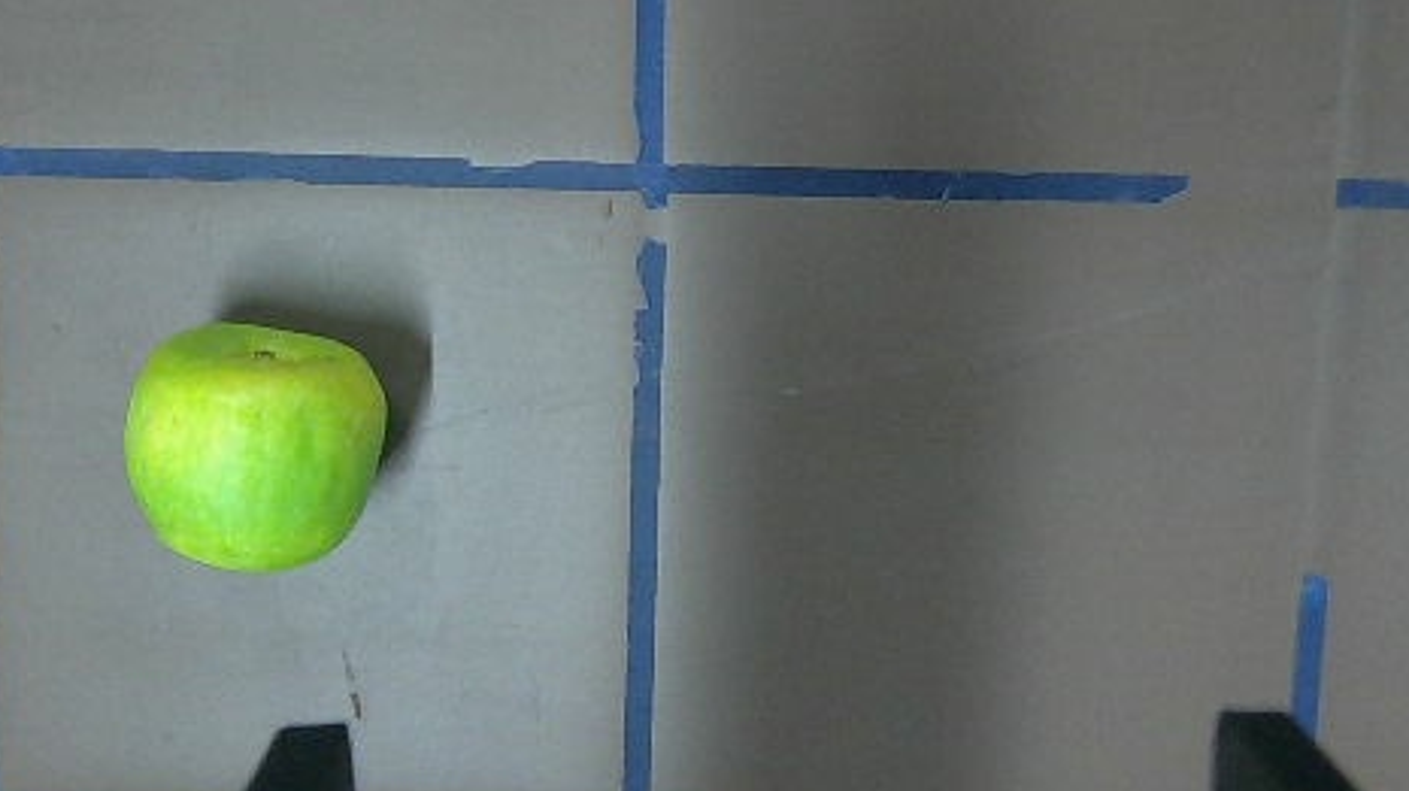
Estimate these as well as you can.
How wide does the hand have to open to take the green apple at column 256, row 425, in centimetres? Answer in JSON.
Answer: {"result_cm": 7.5}
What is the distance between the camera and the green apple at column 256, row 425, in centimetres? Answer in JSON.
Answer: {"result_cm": 42.3}
